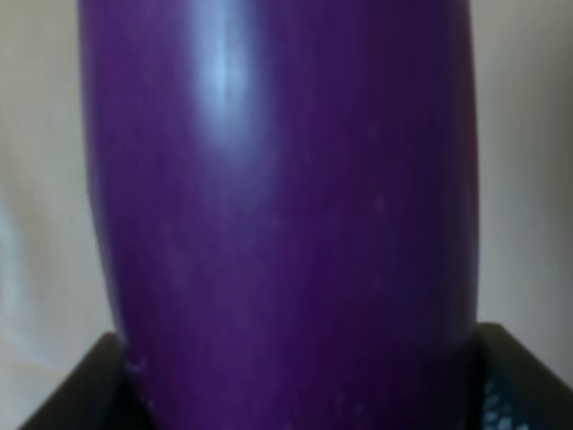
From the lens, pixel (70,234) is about 29.5cm away.
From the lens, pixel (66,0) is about 28.6cm away.
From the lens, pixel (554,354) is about 28.2cm away.
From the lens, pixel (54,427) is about 11.0cm away.
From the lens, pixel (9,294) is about 30.1cm away.
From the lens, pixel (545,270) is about 27.9cm away.
